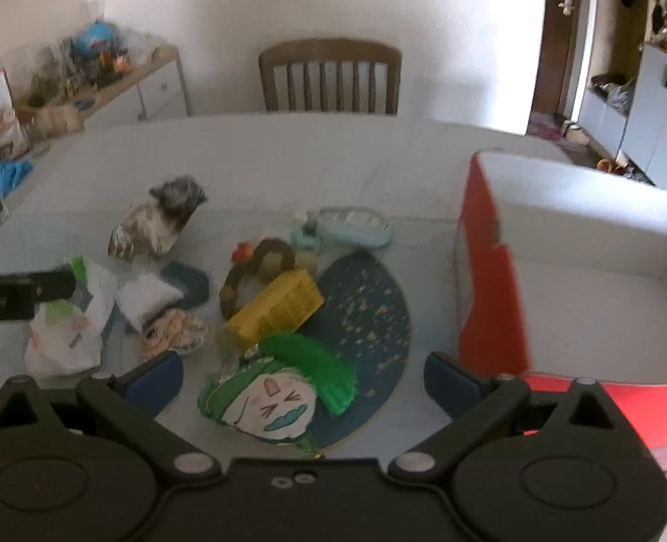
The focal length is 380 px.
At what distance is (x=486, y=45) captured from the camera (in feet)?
3.03

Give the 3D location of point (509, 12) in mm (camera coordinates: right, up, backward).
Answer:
(535, 755, -828)

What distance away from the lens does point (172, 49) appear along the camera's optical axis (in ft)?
3.28

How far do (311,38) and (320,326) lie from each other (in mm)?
1048

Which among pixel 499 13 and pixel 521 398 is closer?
pixel 521 398

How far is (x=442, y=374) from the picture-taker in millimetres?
109

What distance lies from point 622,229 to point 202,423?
0.38 meters

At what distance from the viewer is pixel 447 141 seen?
0.50 meters

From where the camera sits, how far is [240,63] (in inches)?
42.95

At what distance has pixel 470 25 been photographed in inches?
35.04

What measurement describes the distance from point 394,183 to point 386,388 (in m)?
0.26

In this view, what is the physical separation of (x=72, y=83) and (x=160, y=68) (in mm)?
289

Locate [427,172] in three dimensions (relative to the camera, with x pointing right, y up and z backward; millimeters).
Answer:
(116, 120, -442)

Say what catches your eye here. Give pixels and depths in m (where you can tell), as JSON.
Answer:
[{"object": "small white pillow", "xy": [148, 299], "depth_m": 0.284}, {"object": "dark blue round placemat", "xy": [364, 326], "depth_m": 0.283}, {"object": "yellow box", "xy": [278, 308], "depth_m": 0.254}, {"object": "brown ring-shaped toy", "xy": [253, 270]}]

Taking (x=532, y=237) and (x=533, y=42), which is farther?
(x=533, y=42)

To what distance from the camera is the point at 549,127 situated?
7.146ft

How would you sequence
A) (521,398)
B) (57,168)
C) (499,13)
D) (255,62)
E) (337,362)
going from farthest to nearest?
(255,62)
(499,13)
(57,168)
(337,362)
(521,398)

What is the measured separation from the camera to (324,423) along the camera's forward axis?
0.23 m
